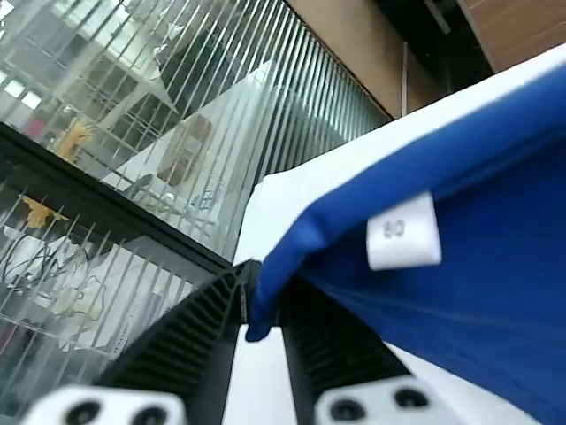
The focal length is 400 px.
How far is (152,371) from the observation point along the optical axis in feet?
0.27

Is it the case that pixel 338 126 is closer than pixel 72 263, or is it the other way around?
pixel 72 263

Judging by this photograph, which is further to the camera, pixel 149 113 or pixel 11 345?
pixel 149 113

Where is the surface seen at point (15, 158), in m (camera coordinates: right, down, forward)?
(-0.345, -0.069, 0.518)

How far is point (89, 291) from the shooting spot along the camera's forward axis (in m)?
0.58

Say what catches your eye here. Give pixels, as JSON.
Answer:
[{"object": "small white tag", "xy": [403, 231]}]

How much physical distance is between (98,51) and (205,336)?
2.418ft

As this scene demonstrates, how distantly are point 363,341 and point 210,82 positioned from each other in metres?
0.86

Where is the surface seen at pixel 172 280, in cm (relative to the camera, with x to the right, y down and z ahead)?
(-17.8, 11.0, 65.0)

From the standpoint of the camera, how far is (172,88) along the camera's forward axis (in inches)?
31.35

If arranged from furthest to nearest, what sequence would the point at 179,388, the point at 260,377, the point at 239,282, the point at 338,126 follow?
the point at 338,126
the point at 260,377
the point at 239,282
the point at 179,388

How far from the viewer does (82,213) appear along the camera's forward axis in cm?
57.3

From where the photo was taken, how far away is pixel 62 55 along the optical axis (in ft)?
2.11

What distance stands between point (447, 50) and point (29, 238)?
1933 millimetres

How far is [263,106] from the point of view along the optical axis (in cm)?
98.1

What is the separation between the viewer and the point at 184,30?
0.86m

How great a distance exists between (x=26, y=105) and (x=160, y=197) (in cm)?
23.9

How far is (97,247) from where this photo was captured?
0.60m
